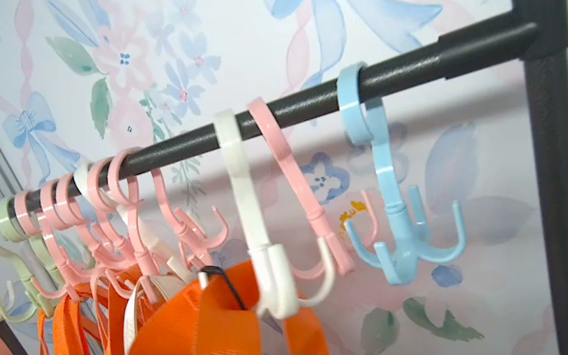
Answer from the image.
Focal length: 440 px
Input: Order point (555, 50) and point (217, 64) by distance to the camera: which is closest?
Output: point (555, 50)
Input: Check whether point (537, 156) lies at a greater depth than point (123, 22). (yes/no)
Output: no
Input: Compute the norm of the vector from point (555, 50) to point (69, 115). [cm] Number only.
Output: 65.2
